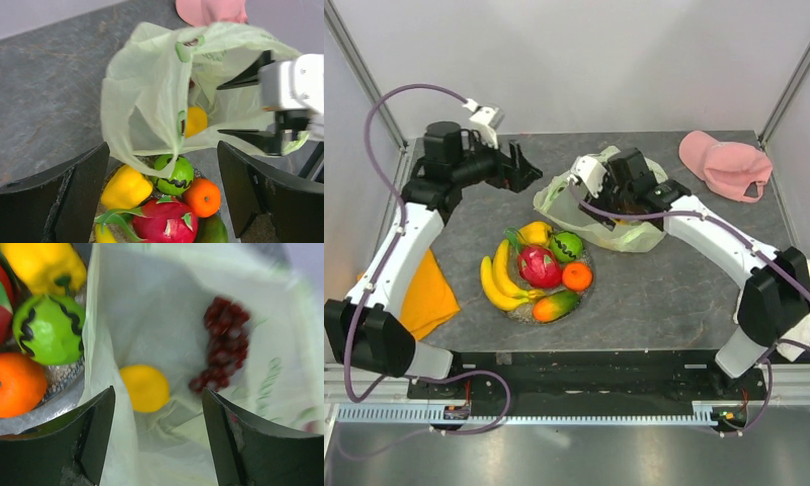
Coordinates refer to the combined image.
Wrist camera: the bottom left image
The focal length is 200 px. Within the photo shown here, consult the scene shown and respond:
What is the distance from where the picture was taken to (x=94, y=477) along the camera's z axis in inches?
4.02

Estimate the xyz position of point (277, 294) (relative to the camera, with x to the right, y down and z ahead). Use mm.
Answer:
(234, -141, 393)

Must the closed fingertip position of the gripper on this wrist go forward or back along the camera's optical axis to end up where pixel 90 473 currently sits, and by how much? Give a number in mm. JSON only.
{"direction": "back", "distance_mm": 53}

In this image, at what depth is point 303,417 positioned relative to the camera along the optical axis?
41.4cm

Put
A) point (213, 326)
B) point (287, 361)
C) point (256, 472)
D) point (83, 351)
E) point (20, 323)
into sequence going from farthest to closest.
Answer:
1. point (287, 361)
2. point (213, 326)
3. point (83, 351)
4. point (20, 323)
5. point (256, 472)

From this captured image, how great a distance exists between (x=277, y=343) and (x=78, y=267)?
38.4cm

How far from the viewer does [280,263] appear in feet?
1.308

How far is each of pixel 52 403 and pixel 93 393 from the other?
12.0 centimetres

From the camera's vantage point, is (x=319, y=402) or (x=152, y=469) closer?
(x=152, y=469)

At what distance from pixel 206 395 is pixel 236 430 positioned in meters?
0.055

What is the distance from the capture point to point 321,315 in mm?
413

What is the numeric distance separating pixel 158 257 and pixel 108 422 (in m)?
0.284

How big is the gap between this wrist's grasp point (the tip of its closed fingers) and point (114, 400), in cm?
3.3

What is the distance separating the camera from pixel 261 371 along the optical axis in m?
0.393

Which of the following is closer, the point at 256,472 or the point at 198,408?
the point at 256,472

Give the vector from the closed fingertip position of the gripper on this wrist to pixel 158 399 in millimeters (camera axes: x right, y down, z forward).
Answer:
(-2, 27, 129)

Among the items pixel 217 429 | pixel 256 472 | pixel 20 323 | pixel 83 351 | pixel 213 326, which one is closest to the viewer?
pixel 256 472

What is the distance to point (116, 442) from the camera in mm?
190

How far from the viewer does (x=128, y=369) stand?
11.10 inches

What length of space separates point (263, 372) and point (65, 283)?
1.236ft

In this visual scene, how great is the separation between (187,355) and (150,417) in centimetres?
12.4

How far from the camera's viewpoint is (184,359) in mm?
345

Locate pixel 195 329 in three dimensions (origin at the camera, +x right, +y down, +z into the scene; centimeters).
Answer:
(6.2, -6.3, 34.8)

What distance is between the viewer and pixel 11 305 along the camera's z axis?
0.203 metres

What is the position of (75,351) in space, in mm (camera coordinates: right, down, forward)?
(-95, -15, 219)

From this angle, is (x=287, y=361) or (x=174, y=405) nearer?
(x=174, y=405)

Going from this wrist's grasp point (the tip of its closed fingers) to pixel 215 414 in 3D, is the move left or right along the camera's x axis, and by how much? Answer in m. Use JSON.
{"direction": "right", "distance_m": 0.033}
